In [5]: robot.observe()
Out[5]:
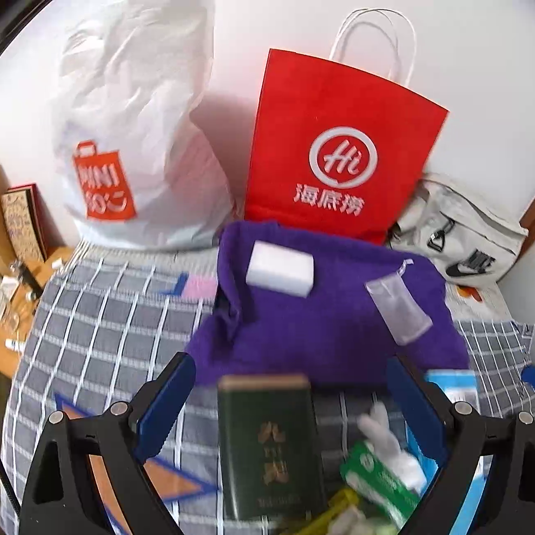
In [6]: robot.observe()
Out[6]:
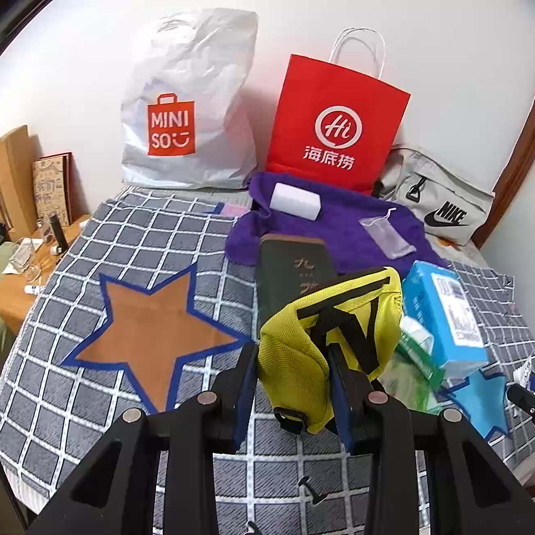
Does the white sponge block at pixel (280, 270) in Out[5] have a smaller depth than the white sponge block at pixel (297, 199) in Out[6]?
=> yep
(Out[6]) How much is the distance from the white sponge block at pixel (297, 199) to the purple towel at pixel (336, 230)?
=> approximately 0.084 m
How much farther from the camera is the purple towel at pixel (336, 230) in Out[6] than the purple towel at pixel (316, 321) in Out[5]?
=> 0.110 m
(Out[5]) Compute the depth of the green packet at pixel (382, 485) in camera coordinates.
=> approximately 0.168 m
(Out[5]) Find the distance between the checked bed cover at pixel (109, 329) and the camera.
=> approximately 0.240 m
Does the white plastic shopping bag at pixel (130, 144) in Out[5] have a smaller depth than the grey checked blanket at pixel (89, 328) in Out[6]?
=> yep
